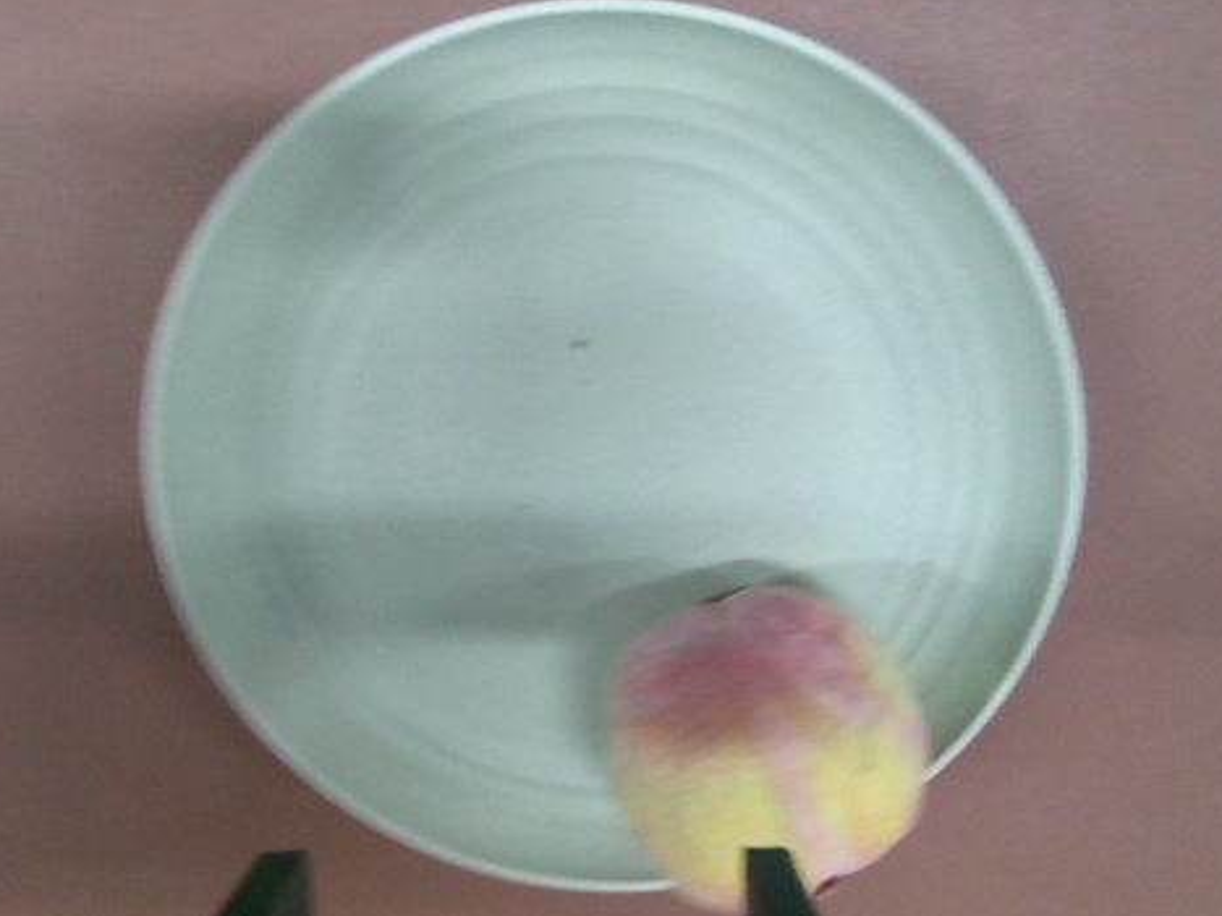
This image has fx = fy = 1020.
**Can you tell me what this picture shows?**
A pink and yellow peach-like fruit sits at the lower right edge of a round pale green plate on a dusky pink surface, with two dark gripper tips at the bottom of the view.

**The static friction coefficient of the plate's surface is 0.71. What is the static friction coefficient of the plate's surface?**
The plate's surface has a static friction coefficient of 0.71.

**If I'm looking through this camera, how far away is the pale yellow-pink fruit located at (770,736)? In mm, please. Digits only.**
219

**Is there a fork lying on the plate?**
No, there is no fork on the plate.

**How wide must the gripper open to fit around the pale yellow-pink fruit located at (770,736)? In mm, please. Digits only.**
70

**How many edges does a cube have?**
A cube has 12 edges.

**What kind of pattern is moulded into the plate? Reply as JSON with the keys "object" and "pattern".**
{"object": "plate", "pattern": "concentric rings"}

